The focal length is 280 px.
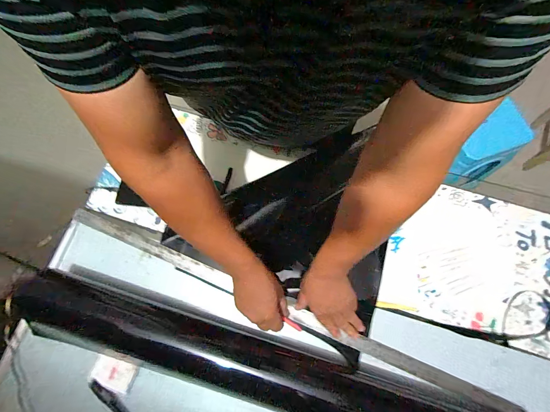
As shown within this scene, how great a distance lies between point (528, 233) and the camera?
2.159 feet

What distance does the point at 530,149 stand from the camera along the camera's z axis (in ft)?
5.090

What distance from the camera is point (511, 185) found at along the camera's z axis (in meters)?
1.649

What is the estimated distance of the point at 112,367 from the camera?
1.879 feet

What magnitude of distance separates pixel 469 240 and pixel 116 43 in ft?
2.444

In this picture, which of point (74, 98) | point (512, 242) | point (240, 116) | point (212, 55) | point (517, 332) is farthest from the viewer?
point (512, 242)

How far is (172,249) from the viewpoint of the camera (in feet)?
2.104

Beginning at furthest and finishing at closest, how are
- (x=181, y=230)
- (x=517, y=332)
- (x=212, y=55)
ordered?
(x=517, y=332) → (x=181, y=230) → (x=212, y=55)

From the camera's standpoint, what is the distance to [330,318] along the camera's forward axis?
54.8cm

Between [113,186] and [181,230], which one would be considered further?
[113,186]

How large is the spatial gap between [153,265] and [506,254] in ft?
2.645

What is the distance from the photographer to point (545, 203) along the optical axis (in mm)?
1517

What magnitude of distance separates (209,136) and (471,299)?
71.0cm

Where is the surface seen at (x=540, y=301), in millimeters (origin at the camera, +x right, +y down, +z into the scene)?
(569, 204, 607)

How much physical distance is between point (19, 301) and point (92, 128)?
53.8 cm

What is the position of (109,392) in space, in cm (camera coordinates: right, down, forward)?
(-32.5, 36.8, 55.7)

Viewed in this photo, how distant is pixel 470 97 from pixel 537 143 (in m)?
1.811

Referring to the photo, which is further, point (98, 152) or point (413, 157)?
point (98, 152)

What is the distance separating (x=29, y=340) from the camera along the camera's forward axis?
0.586 metres

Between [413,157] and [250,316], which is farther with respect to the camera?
[250,316]

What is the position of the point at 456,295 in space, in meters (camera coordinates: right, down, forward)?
(0.387, 0.191, 0.605)

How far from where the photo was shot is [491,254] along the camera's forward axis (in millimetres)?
648

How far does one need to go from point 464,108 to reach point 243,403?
658 mm
